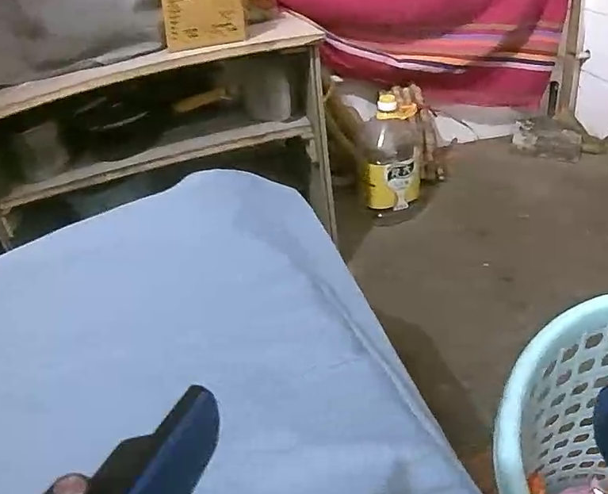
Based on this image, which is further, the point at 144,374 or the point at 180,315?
the point at 180,315

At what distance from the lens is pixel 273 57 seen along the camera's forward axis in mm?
926

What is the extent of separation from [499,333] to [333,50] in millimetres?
856

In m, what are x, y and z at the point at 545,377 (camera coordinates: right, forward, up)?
(0.147, 0.267, -0.082)

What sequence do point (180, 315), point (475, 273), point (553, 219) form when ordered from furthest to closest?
point (553, 219)
point (475, 273)
point (180, 315)

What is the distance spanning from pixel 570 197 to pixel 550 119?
1.443 ft

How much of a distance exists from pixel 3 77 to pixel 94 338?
0.918 meters

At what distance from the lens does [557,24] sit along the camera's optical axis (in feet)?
4.488

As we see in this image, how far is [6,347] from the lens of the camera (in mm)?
342

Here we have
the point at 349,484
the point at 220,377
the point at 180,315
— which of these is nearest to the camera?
the point at 349,484

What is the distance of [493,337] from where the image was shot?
3.105 ft

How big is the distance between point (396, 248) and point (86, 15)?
2.978 ft

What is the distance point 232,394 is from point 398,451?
0.349 ft

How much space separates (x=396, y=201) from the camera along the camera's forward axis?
126.8cm

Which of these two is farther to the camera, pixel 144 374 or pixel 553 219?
pixel 553 219

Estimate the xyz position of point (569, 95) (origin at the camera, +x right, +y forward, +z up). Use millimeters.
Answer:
(981, 1582, 586)

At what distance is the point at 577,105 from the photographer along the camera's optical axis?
1.620 metres

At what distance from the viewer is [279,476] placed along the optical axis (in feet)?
0.786

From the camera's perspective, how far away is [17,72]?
919 millimetres

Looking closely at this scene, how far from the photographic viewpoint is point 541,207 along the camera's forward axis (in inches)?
50.93

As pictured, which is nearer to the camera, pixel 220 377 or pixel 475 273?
pixel 220 377

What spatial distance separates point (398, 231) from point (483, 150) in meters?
0.582

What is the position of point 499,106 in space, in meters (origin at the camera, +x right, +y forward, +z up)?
(0.653, 1.519, 0.486)
